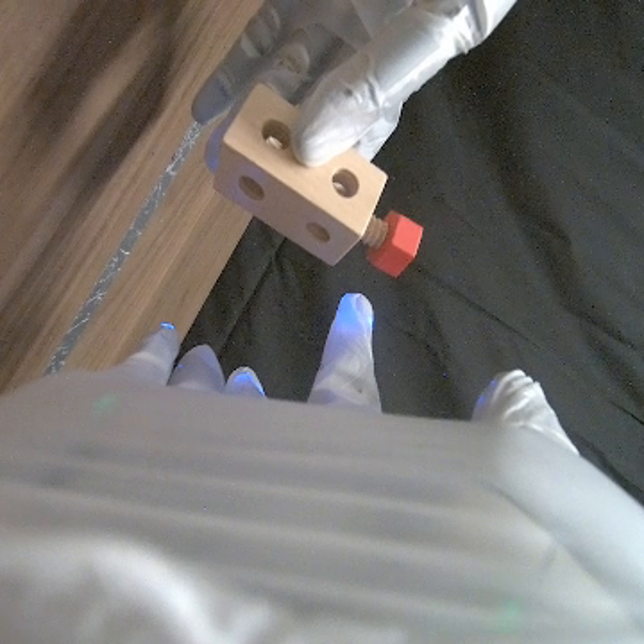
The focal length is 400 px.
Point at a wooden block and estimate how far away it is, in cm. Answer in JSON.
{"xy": [315, 203], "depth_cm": 15.6}
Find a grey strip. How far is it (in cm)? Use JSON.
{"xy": [156, 197], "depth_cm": 29.8}
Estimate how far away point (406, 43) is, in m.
0.135
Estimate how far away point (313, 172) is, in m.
0.157
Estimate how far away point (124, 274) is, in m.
0.309
